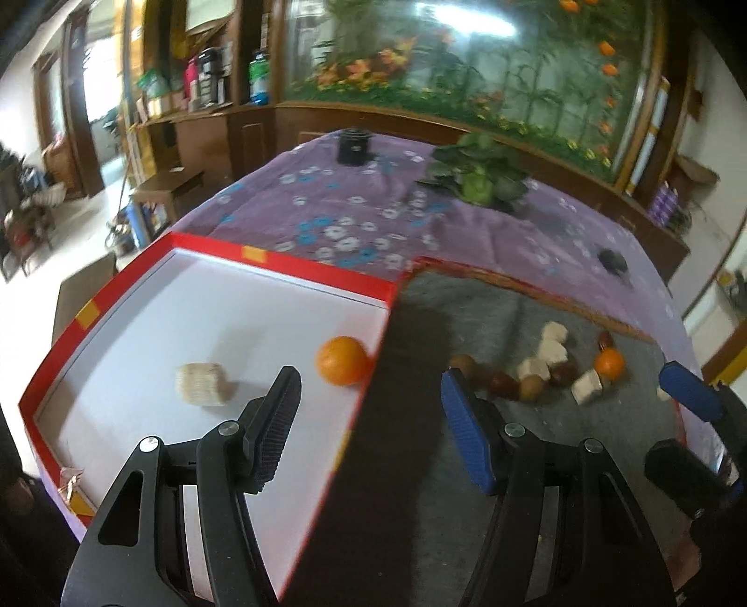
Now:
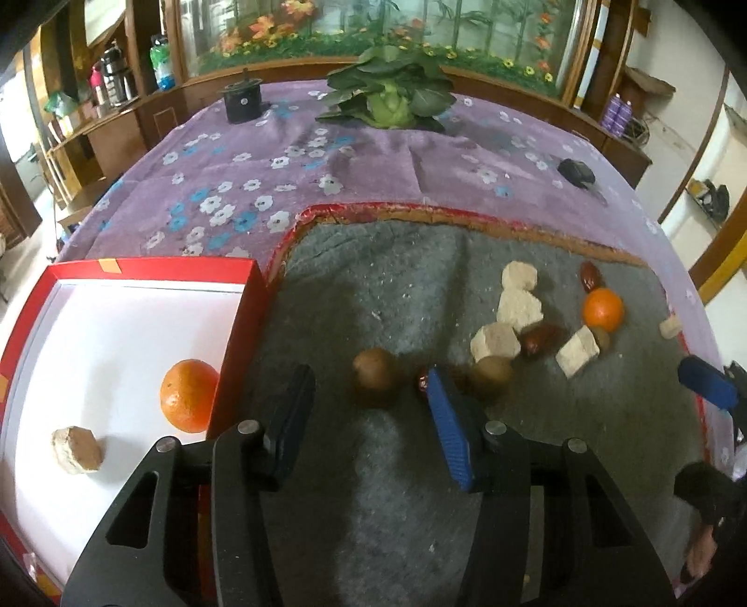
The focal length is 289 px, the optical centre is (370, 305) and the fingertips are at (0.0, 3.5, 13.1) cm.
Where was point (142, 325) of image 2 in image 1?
[282, 308]
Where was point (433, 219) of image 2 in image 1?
[503, 284]
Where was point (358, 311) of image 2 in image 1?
[451, 334]
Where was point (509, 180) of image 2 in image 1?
[558, 263]
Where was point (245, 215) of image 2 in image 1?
[366, 249]
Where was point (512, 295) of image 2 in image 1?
[548, 343]
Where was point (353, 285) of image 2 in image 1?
[448, 318]
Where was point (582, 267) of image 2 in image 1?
[600, 335]
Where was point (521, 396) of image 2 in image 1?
[545, 407]
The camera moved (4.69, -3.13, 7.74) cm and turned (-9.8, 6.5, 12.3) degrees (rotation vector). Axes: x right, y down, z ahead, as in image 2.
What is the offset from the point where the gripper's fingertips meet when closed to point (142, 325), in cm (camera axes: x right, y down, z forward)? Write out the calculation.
Same point in image 1: (282, 308)
Lens distortion: too large to triangulate
Estimated depth ≈ 14.2 cm
Right of the camera ≈ -14.7 cm
Down from the camera ≈ 1.3 cm
From the fingertips = (right, down, depth) - fingertips = (-14.7, 1.3, 14.2) - (0.0, 3.5, 13.1) = (-14.7, -2.2, 1.1) cm
Is that point where the fingertips would close? no
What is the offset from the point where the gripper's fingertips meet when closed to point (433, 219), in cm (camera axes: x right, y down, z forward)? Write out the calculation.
Same point in image 1: (503, 284)
Lens distortion: too large to triangulate
Estimated depth ≈ 20.1 cm
Right of the camera ≈ 4.6 cm
Down from the camera ≈ -6.3 cm
From the fingertips = (right, down, depth) - fingertips = (4.6, -6.3, 20.1) - (0.0, 3.5, 13.1) = (4.6, -9.8, 7.0) cm
Is that point where the fingertips would close? no
